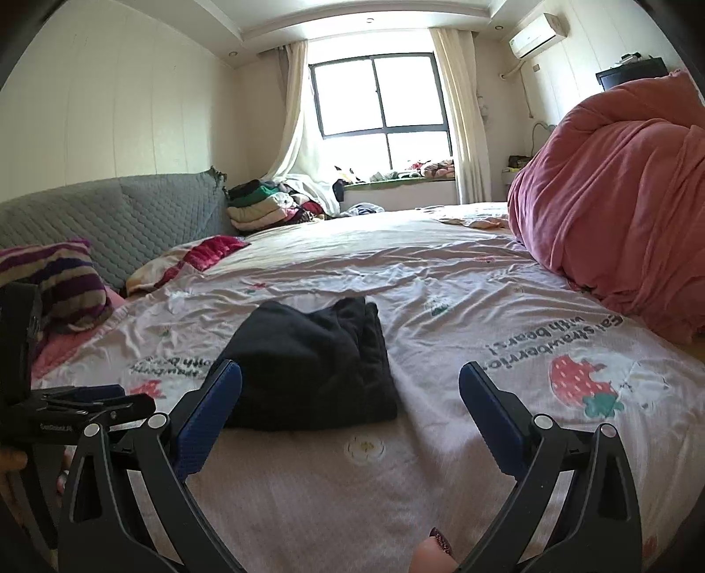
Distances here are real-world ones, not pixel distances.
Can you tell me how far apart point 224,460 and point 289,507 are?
8.4 centimetres

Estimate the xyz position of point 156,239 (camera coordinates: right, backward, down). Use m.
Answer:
(-1.046, -1.169, -0.269)

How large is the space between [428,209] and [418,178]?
52.99 inches

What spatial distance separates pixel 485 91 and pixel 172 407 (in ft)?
11.804

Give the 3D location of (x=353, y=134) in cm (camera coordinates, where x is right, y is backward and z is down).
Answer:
(3.8, -317.5, -205.9)

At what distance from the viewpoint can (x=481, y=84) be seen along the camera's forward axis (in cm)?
218.4

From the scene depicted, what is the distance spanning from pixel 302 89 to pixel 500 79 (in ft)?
7.666

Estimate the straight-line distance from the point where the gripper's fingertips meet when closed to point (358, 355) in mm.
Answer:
118

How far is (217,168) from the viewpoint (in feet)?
7.090

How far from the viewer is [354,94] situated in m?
2.971

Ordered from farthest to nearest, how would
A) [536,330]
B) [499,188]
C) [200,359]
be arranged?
[499,188] > [200,359] > [536,330]

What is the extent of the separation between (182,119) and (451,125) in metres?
2.696

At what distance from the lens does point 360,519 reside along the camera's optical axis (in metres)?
0.139

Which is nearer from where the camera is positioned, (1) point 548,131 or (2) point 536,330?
(2) point 536,330

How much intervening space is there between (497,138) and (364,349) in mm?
3269

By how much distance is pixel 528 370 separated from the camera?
0.797ft

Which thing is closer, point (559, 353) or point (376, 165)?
point (559, 353)

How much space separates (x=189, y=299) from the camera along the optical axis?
2.317 feet

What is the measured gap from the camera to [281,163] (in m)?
2.344

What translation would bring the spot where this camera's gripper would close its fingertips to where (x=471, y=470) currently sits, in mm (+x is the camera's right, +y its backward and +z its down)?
(80, -8, 85)

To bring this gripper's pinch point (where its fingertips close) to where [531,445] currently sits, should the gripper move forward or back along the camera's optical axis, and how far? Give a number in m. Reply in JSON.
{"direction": "back", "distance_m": 0.074}

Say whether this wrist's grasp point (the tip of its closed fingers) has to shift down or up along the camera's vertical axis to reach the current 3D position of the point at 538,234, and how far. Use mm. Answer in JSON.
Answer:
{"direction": "up", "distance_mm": 153}

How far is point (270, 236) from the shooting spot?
5.207 ft

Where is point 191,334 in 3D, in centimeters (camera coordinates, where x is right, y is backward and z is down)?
(-32.8, -48.6, 9.4)

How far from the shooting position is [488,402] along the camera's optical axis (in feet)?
0.265

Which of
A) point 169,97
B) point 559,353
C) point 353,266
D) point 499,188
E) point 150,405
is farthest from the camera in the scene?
point 499,188

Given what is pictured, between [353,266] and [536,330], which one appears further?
[353,266]
